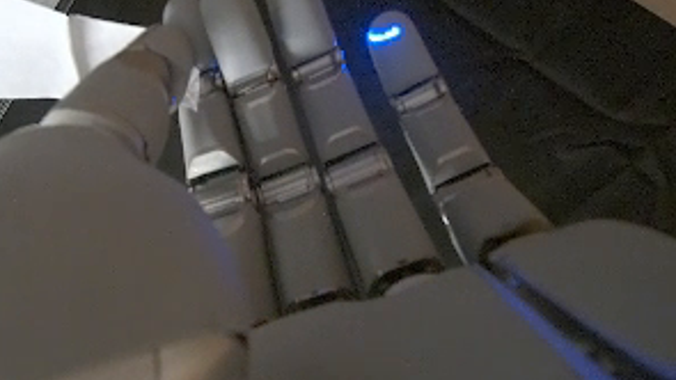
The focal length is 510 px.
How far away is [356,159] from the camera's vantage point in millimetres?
123

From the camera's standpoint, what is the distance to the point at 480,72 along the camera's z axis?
461 mm

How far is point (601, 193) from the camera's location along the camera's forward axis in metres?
0.404

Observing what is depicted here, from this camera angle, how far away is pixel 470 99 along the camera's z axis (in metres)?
0.458

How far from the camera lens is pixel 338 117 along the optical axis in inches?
4.99

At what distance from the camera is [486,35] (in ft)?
1.533

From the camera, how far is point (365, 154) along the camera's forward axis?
0.404ft
